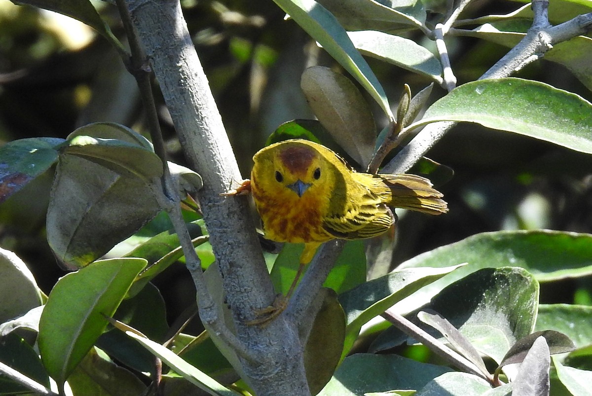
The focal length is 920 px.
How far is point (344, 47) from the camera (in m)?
0.320
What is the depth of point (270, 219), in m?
0.438
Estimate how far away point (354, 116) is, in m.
0.356
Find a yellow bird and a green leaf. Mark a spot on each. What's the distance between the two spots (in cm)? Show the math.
Yellow bird: at (326, 199), depth ≈ 46.2 cm
Green leaf: at (483, 310), depth ≈ 36.1 cm
Difference across the image ≈ 7.2 cm
Depth difference = 46.2 − 36.1 = 10.1 cm
Total distance = √(difference across the image² + depth difference²) = √(7.2² + 10.1²) = 12.4 cm
